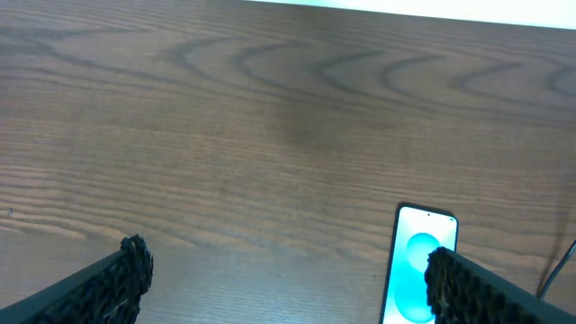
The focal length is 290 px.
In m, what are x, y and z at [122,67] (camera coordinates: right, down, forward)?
(-0.231, -0.131, 0.400)

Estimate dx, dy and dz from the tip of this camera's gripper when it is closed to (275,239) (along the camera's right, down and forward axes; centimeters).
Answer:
(-1.6, 6.0, 26.0)

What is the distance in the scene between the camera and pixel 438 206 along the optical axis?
0.370 m

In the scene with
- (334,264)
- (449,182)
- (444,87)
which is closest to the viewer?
(334,264)

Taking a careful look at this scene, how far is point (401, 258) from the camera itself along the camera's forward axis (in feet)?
1.136

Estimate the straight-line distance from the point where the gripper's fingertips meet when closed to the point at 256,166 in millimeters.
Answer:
284

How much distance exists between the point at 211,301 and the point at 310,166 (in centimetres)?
20.0

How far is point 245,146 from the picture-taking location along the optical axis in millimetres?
380

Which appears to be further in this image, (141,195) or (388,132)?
(388,132)

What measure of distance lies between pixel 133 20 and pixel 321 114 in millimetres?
303

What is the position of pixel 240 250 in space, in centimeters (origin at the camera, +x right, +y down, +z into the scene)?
(-5.9, 10.6, 35.1)

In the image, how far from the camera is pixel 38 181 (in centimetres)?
36.3

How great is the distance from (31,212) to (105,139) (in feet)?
0.400

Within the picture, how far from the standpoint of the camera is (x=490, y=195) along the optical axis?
37.5cm

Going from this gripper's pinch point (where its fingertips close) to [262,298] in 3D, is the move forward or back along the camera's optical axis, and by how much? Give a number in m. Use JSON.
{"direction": "forward", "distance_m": 0.245}

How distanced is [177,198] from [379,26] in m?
0.369

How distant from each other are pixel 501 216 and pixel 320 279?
245 mm

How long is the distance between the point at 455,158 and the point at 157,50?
43.4 centimetres

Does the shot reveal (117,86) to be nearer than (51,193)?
No

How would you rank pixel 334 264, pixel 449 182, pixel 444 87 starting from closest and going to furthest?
pixel 334 264, pixel 449 182, pixel 444 87

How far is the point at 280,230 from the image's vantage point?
35.8 centimetres

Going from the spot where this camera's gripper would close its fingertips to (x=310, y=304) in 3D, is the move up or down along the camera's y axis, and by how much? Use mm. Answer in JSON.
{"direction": "down", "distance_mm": 132}

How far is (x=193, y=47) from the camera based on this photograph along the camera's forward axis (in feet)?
1.345

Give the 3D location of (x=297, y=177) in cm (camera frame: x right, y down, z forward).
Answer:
(0.9, 2.0, 37.3)

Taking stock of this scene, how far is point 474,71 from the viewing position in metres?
0.414

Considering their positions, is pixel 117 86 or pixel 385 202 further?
pixel 117 86

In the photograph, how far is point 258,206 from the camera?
36.4 cm
